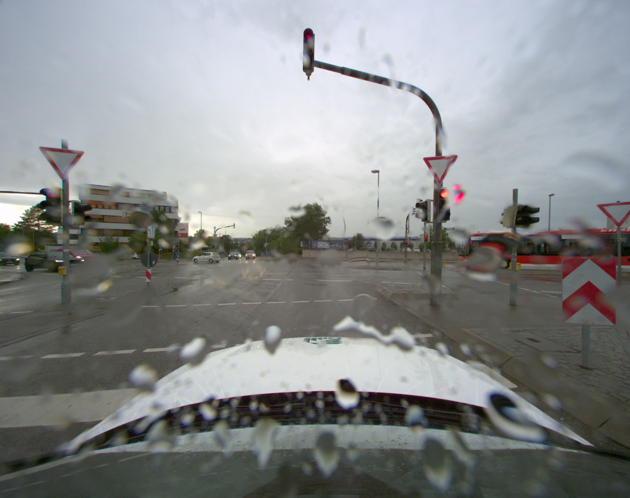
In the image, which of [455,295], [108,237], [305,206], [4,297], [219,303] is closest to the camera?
[219,303]

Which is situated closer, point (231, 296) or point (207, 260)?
point (231, 296)

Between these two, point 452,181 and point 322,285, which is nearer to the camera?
point 452,181

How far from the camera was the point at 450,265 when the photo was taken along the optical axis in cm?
2322

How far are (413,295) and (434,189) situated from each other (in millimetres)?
3224

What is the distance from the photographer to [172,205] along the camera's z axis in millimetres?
61765

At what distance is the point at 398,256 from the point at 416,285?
25172mm

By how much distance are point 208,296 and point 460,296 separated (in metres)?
8.31

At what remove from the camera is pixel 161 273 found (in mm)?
9060

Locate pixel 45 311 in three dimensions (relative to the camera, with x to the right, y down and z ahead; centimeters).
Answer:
(-725, 166, 623)

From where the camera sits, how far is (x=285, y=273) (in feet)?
50.3

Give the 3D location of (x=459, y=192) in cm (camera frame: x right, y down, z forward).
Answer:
(364, -140, 613)

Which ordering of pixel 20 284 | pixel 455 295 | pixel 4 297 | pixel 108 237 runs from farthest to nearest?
pixel 108 237 → pixel 20 284 → pixel 4 297 → pixel 455 295

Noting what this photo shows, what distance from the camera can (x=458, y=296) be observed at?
751cm

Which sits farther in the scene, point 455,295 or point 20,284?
point 20,284

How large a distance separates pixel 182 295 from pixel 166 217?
207ft

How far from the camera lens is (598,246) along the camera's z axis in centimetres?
1738

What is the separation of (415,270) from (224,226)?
3473 centimetres

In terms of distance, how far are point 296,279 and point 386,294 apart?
5626 mm

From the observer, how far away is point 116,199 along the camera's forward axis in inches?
2208

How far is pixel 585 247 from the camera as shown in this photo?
57.6 ft

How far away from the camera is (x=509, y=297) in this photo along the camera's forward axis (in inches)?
118

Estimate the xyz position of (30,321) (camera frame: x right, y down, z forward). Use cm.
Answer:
(-653, 165, 532)
